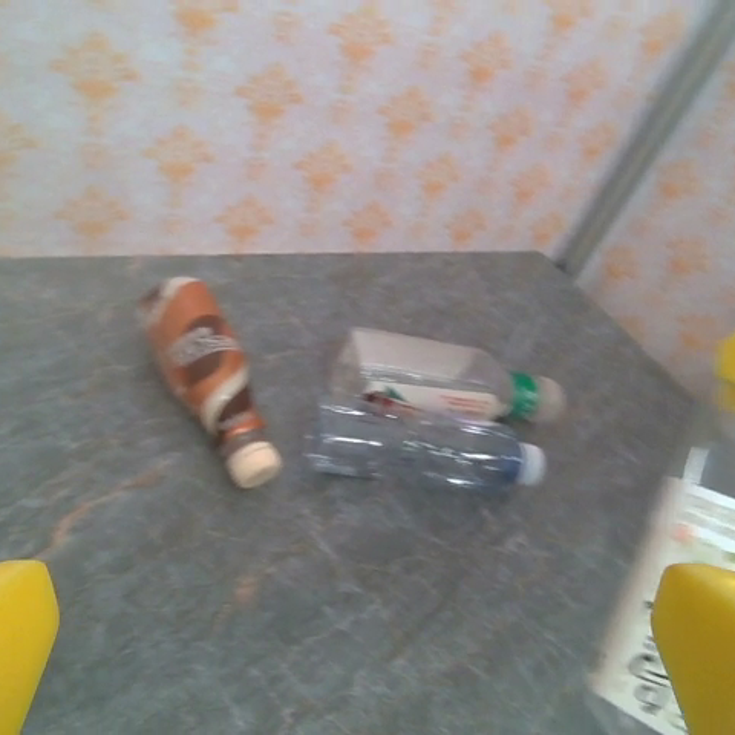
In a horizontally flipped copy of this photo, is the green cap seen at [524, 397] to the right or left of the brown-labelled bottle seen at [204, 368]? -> left
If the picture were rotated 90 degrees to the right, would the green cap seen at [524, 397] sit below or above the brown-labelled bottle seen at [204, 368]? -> below
